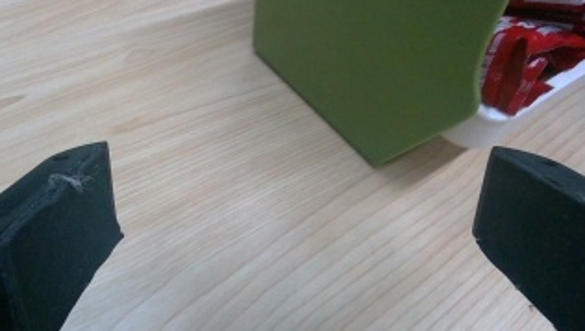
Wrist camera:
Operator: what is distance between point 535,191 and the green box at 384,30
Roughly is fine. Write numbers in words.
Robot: Twelve centimetres
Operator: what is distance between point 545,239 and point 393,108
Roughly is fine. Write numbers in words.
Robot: Twelve centimetres
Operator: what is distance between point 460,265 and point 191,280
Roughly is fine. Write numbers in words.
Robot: Twelve centimetres
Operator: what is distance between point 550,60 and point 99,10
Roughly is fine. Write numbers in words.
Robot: Twenty-eight centimetres
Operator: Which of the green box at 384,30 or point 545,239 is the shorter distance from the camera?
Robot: Point 545,239
